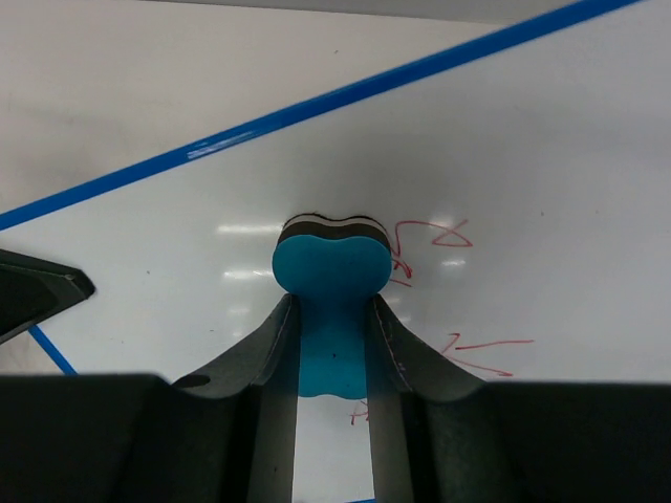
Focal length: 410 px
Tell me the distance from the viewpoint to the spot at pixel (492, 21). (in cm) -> 28.3
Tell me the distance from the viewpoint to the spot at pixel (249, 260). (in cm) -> 16.0
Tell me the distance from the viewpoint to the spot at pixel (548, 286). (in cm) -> 15.9
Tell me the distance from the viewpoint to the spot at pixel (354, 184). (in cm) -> 14.2
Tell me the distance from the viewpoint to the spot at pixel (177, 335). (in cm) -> 18.2
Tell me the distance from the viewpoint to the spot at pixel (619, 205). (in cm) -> 14.1
